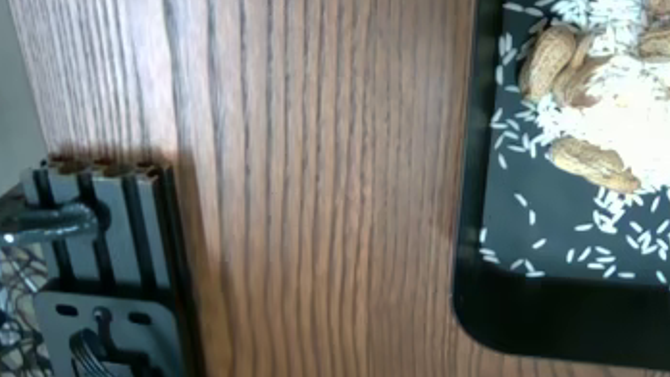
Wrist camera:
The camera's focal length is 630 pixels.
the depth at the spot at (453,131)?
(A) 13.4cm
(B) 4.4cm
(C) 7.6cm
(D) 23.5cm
D

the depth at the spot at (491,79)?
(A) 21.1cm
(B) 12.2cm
A

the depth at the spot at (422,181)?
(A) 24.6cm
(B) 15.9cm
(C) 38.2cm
A

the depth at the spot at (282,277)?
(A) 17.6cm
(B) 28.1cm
B

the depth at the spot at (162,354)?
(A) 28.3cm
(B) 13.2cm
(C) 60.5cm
A

